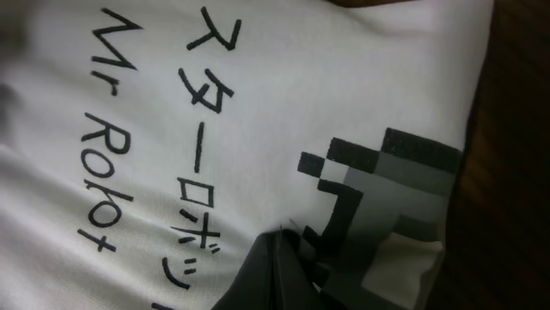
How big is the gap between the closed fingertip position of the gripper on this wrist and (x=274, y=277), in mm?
25

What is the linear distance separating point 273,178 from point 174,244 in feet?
0.152

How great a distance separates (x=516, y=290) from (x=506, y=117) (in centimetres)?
5.5

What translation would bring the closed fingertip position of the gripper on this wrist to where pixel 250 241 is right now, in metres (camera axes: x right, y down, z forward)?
(-0.008, -0.004, 0.005)

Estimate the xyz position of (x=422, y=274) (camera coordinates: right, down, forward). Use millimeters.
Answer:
(49, 39, 90)

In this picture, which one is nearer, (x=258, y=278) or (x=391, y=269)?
(x=258, y=278)

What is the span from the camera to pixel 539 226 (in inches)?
3.46

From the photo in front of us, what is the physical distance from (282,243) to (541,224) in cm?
8.3

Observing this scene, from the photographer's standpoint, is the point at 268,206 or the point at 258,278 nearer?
the point at 258,278

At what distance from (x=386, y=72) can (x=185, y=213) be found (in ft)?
0.274

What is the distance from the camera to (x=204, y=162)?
0.099 m

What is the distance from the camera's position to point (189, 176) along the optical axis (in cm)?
10.1

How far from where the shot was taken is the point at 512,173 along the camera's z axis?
0.295 ft

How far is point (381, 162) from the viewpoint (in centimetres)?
8.8

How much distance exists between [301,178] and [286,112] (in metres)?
0.023

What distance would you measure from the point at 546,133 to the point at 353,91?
63mm

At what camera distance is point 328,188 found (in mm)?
92

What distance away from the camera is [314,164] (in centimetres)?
9.2

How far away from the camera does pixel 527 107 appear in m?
0.090

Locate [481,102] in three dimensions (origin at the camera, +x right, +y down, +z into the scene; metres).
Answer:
(0.070, -0.017, 0.092)

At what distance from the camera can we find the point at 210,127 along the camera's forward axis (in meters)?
0.098

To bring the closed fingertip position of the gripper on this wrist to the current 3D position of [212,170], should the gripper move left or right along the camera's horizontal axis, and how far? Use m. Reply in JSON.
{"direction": "left", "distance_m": 0.021}

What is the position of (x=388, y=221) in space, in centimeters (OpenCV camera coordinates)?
(3.7, 2.2, 8.9)

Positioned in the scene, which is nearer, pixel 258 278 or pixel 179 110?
pixel 258 278
